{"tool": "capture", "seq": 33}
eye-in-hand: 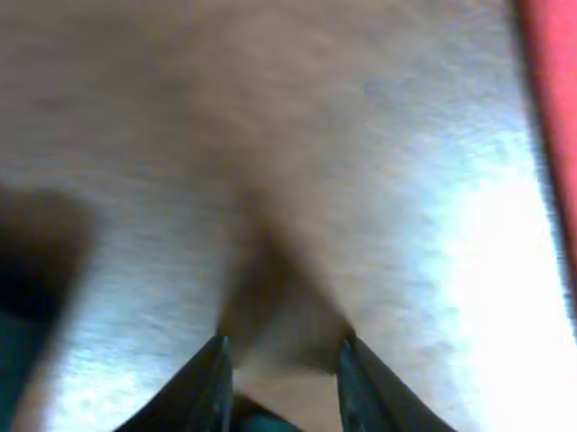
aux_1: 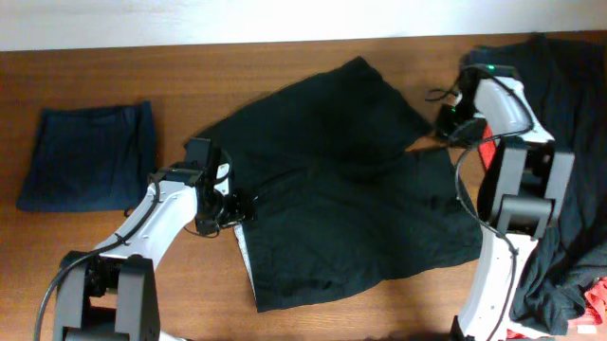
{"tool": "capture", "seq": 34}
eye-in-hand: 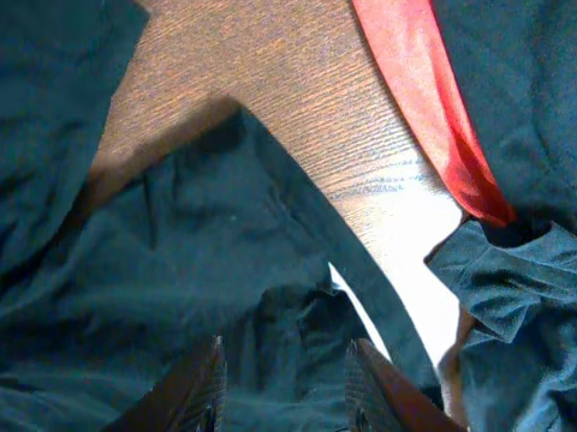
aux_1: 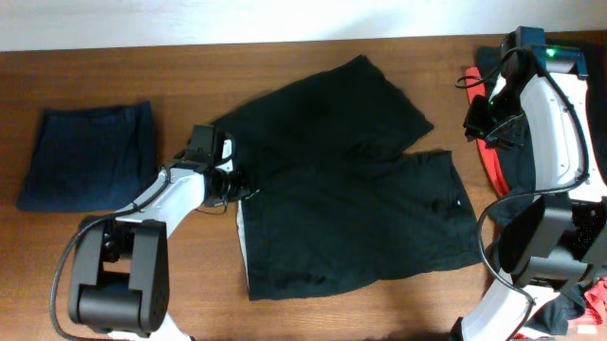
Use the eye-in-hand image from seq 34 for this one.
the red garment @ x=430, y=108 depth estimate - 213mm.
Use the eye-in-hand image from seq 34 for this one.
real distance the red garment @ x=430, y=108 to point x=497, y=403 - 204mm.
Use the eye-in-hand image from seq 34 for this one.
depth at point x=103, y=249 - 251mm.
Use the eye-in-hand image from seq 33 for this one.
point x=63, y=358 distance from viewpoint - 97mm.
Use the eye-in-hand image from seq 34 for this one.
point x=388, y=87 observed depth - 218mm.
